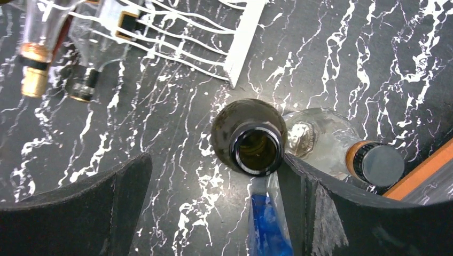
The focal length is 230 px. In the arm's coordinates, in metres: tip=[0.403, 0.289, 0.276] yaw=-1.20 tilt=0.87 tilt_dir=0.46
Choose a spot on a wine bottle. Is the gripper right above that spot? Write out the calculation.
Wine bottle: at (102, 50)
Where the gripper would land: (235, 139)
Gap right in the picture ≈ -0.200 m
Gap up in the picture ≈ 0.141 m
Picture right, in the arm's axes = (cos(yaw), sin(yaw)) = (cos(-1.20), sin(-1.20)) = (0.362, -0.932)
Picture up, in the arm's axes = (-sin(yaw), cos(yaw)) = (0.932, 0.362)
Move = gap right × picture right + gap up × picture up = -0.200 × (0.362, -0.932) + 0.141 × (0.932, 0.362) = (0.059, 0.237) m
Target = tip + move = (0.403, 0.289) + (0.059, 0.237) = (0.462, 0.526) m
Length of the move = √(0.059² + 0.237²) = 0.244 m
Lined up (within 0.02 m)? 0.244 ≥ 0.02, so no
